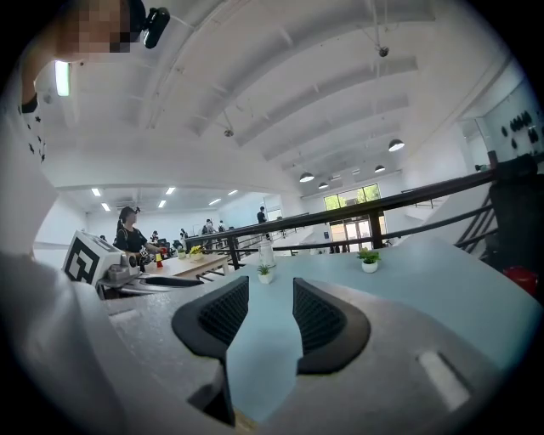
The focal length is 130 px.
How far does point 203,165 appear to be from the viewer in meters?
3.128

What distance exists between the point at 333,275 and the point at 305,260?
278 mm

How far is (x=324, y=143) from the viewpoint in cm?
447.7

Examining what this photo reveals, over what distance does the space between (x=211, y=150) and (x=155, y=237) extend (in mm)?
4658

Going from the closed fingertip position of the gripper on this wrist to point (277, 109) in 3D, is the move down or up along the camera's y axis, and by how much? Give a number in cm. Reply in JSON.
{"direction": "up", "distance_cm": 287.6}

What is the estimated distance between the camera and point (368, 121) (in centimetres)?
312.4

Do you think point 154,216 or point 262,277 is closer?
point 262,277

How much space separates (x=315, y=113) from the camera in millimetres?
3087

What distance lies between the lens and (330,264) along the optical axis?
0.596 m

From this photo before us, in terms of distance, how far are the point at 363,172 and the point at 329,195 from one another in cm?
204.0

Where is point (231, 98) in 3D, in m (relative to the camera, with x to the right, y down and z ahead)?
(-0.778, -2.372, 2.027)

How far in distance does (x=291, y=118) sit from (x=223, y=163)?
242.0 centimetres

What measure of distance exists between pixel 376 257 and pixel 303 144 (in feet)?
15.759

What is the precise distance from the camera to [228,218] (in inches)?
232.04

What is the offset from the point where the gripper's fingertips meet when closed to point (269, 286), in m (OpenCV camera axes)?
(0.003, 0.265, 0.418)

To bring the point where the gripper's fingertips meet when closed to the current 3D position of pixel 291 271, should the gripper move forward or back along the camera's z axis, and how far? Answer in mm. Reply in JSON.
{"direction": "forward", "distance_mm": 532}

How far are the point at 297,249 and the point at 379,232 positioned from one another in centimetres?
60.3

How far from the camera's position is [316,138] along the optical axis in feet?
12.976

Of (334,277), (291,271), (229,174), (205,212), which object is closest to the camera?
(334,277)

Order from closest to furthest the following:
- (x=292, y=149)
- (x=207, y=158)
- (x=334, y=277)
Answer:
(x=334, y=277), (x=207, y=158), (x=292, y=149)

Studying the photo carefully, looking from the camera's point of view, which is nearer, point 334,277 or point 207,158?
point 334,277

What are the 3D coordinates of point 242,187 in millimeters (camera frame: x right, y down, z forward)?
(-906, -911, 4172)

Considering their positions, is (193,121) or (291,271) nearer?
(291,271)

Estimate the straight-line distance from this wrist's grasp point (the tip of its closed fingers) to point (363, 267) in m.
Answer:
0.516

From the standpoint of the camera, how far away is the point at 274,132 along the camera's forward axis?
377.0cm

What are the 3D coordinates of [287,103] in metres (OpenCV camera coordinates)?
(0.458, -2.881, 2.696)

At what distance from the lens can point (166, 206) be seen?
5.223 meters
